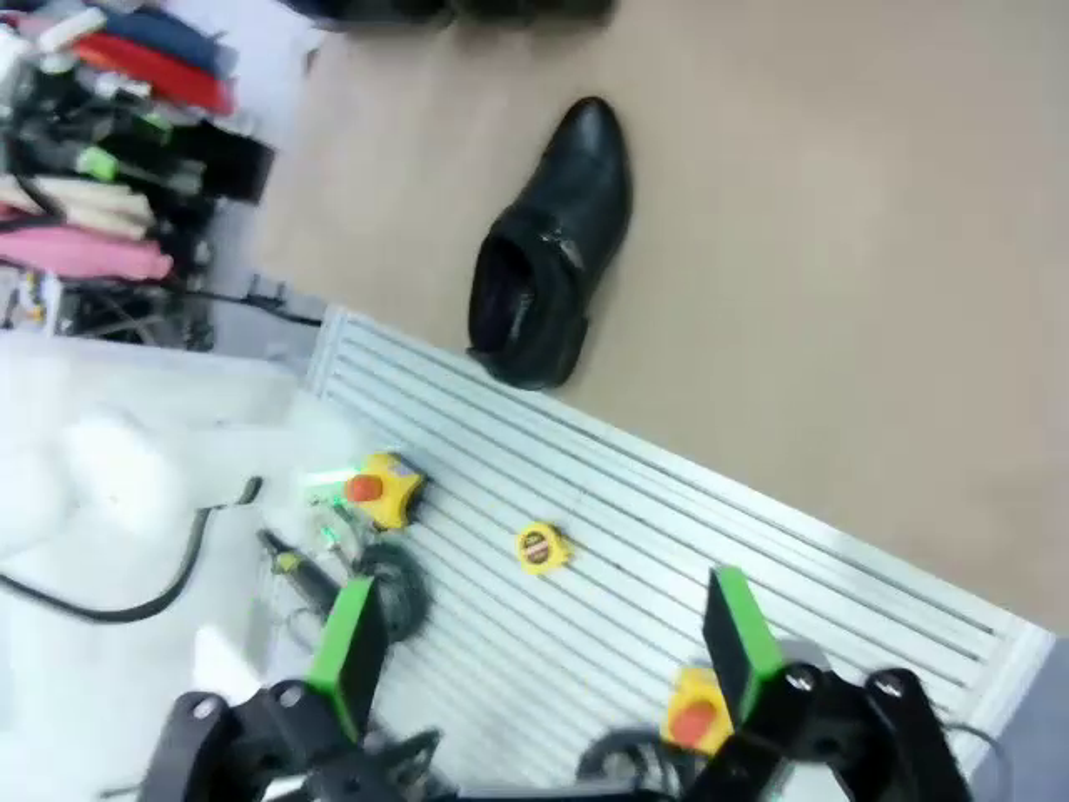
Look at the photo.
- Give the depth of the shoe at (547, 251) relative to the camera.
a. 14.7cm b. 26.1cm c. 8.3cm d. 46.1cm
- d. 46.1cm
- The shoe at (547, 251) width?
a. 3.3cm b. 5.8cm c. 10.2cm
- c. 10.2cm
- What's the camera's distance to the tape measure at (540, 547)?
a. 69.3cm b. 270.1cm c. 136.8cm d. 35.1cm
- a. 69.3cm
